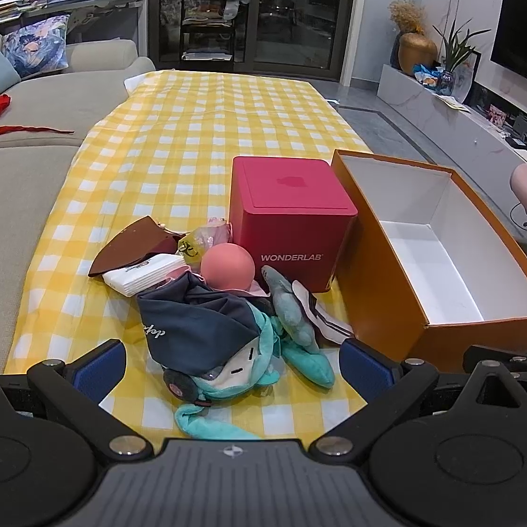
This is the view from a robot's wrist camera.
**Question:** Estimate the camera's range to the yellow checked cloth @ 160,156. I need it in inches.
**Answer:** 24.5 inches

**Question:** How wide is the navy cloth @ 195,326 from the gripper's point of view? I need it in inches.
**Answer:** 3.7 inches

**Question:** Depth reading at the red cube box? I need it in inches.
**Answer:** 12.6 inches

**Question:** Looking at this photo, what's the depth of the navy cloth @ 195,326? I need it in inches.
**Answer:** 11.3 inches

